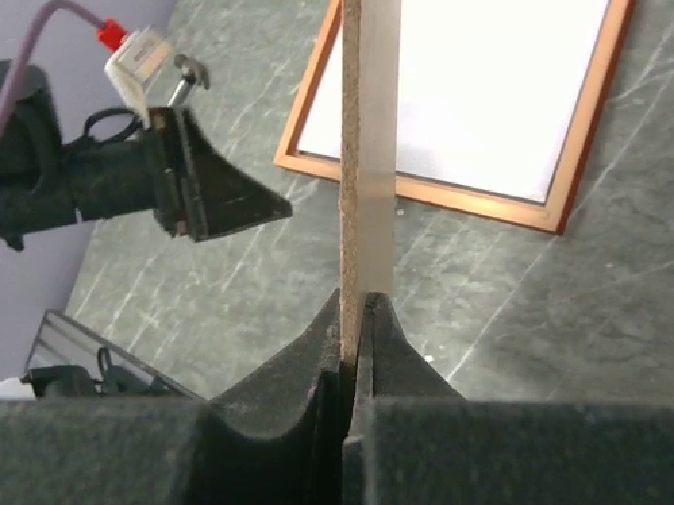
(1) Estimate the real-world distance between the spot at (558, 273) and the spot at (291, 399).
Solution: approx. 42.4 cm
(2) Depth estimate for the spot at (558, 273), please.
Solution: approx. 46.2 cm
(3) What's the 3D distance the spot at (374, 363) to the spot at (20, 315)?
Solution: approx. 91.2 cm
